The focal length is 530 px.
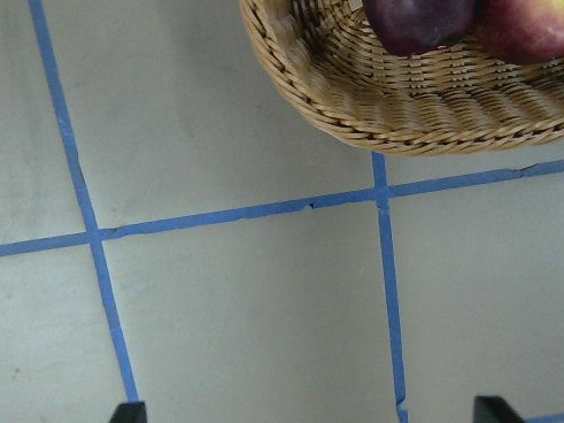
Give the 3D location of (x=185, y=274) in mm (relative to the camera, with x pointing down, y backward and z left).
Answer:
(52, -444, 81)

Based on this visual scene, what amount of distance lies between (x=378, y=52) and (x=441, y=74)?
4.9 cm

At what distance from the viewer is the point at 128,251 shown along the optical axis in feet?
1.433

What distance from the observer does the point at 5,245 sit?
16.91 inches

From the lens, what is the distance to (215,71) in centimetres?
40.6

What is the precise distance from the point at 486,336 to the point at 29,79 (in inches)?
17.01

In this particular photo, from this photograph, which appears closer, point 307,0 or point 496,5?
point 496,5

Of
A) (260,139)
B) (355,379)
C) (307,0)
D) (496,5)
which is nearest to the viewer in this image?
(496,5)

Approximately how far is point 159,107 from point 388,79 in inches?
6.87

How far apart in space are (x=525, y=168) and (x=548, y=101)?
0.254 ft

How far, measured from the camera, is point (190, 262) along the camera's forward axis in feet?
1.450

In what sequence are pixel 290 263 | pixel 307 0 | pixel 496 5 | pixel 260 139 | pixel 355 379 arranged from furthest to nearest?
pixel 355 379
pixel 290 263
pixel 260 139
pixel 307 0
pixel 496 5

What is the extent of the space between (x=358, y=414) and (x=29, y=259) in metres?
0.318

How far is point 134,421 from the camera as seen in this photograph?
0.132 m

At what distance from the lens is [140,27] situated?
395 mm

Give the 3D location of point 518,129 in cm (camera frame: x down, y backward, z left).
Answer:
(-5.3, -34.7, -15.1)

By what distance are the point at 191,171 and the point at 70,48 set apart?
0.416 feet

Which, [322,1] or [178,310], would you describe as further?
[178,310]

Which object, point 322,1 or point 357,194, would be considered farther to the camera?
point 357,194

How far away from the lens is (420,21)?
0.331 meters

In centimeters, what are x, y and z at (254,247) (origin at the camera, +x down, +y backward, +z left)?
(3.0, -44.2, 2.3)

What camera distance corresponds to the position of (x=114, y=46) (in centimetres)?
39.7

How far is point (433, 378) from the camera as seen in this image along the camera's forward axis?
0.482 meters
